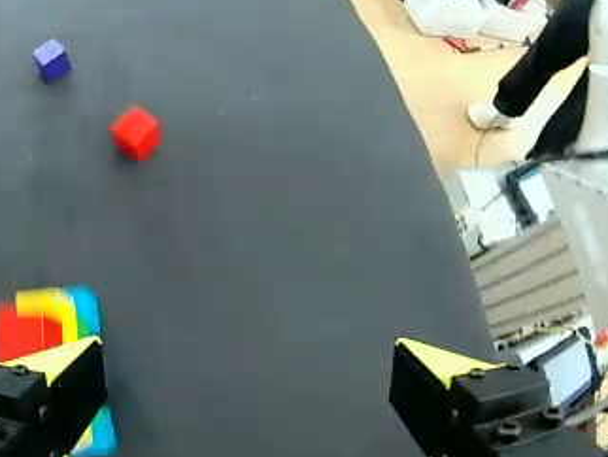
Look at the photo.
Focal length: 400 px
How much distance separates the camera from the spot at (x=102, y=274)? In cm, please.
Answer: 29.1 centimetres
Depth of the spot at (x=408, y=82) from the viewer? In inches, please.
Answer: 59.2 inches
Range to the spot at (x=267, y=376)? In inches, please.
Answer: 11.5 inches
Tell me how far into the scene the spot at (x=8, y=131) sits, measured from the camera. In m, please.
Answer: 0.313 metres
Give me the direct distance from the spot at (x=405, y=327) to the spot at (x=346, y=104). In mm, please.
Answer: 231 millimetres
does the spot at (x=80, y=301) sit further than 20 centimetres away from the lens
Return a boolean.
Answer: true
